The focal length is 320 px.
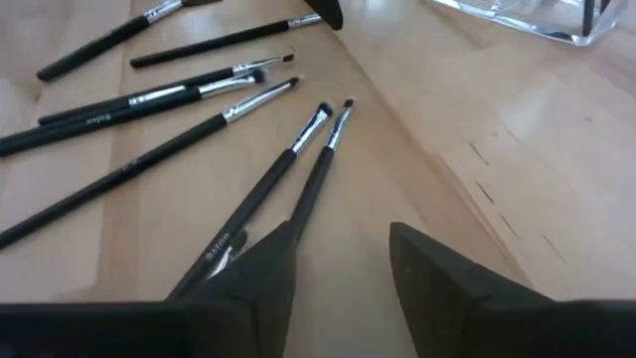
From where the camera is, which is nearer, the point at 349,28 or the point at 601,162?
the point at 601,162

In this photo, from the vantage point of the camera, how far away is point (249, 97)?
0.570 ft

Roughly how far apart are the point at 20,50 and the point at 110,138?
0.471 feet

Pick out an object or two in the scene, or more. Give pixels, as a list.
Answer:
- clear container (526, 20)

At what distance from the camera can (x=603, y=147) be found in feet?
0.456

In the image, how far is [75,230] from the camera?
129 mm

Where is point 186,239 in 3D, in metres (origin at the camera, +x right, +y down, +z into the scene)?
(-0.050, 0.022, 0.123)

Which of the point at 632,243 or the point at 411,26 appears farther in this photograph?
the point at 411,26

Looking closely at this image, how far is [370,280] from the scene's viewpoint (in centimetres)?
10.9

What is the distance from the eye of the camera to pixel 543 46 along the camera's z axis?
191mm

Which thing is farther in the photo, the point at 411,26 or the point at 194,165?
the point at 411,26

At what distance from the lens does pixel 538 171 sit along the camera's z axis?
133 millimetres

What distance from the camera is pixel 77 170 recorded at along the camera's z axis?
0.150 metres

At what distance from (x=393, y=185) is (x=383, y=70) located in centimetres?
8.4

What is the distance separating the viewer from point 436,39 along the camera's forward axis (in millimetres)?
203

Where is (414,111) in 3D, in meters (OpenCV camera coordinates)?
(0.049, -0.035, 0.161)

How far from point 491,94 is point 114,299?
0.621 feet

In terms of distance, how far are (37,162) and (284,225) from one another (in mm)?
138
